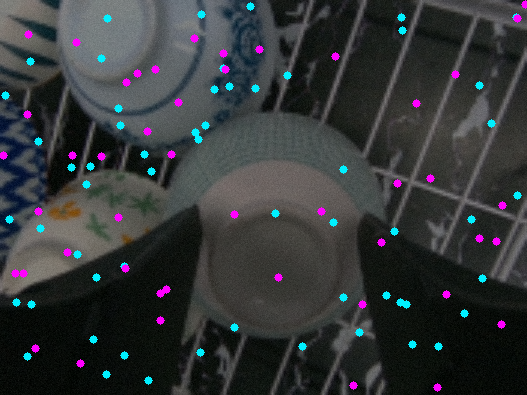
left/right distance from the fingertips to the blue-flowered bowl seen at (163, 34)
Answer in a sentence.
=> The arm's lateral step to align the jaws with the blue-flowered bowl seen at (163, 34) is 4.7 cm to the left.
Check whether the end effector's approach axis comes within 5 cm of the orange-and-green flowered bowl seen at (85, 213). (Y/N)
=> N
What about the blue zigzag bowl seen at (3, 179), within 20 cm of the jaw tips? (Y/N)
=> Y
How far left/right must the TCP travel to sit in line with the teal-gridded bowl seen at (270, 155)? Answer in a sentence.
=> Compared with the fingertips, the teal-gridded bowl seen at (270, 155) sits off to the side by 0.3 cm to the left.
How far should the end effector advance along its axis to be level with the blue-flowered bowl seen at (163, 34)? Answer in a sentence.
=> The forward distance from the fingertips along the gripper's axis to the blue-flowered bowl seen at (163, 34) is 6.1 cm.
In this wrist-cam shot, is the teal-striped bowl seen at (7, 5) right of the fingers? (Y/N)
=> N
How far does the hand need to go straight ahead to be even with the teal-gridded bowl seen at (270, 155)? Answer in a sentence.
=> Measured along the approach axis, the fingertips are short of the teal-gridded bowl seen at (270, 155) by 1.9 cm.
